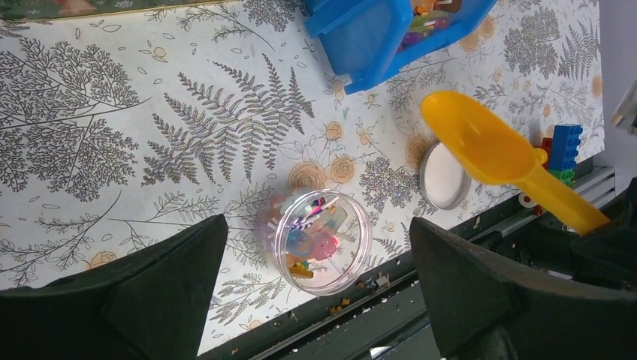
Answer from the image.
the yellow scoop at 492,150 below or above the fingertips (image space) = above
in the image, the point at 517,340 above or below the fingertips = below
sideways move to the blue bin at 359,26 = 3.2 centimetres right
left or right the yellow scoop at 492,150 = right
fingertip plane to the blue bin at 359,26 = 16.8 centimetres
